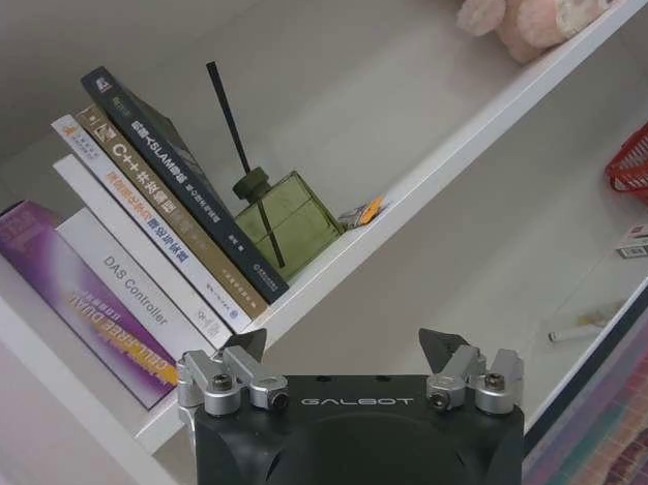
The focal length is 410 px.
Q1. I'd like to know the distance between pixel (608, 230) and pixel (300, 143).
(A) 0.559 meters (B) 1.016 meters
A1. A

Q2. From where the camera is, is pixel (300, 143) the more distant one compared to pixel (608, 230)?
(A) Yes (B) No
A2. B

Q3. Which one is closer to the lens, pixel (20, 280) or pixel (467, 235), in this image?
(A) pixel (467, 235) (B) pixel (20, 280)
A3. B

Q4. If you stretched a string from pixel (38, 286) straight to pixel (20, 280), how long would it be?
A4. 0.014 meters

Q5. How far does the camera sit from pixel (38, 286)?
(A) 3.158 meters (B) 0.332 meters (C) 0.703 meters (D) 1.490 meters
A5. B

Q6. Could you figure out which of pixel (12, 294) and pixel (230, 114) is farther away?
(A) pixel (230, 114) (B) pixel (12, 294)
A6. A

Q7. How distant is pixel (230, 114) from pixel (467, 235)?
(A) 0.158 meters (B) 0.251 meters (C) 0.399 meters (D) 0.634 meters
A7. C

